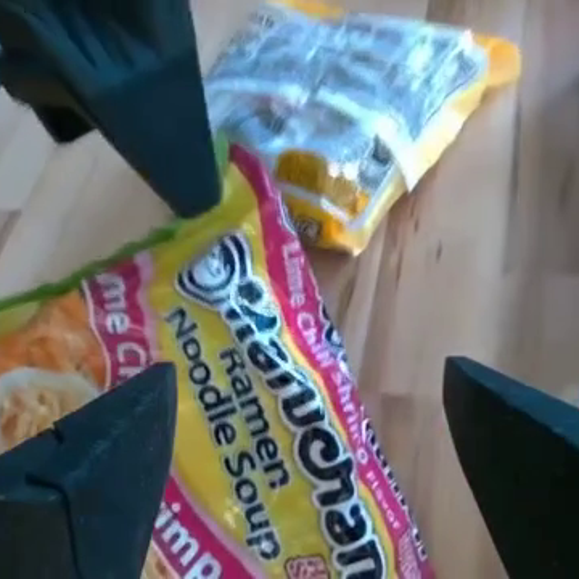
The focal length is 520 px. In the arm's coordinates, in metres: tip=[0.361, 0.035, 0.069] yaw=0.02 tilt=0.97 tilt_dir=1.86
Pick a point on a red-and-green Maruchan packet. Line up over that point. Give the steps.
Red-and-green Maruchan packet: pixel (256, 386)
Spot straight below the gripper: (343, 410)
Error right in the picture ≈ -0.020 m
Error up in the picture ≈ 0.006 m
Picture right, in the arm's axes = (cos(yaw), sin(yaw)) = (cos(0.02), sin(0.02)) = (1.000, 0.020)
Picture up, in the arm's axes = (-sin(yaw), cos(yaw)) = (-0.020, 1.000)
Move = error right · picture right + error up · picture up = -0.020 · (1.000, 0.020) + 0.006 · (-0.020, 1.000) = (-0.020, 0.006) m
New position = tip + move = (0.361, 0.035) + (-0.020, 0.006) = (0.341, 0.041) m
Length of the move = √((-0.020)² + 0.006²) = 0.021 m
Lined up before moving (within 0.02 m)? 0.021 ≥ 0.02, so no
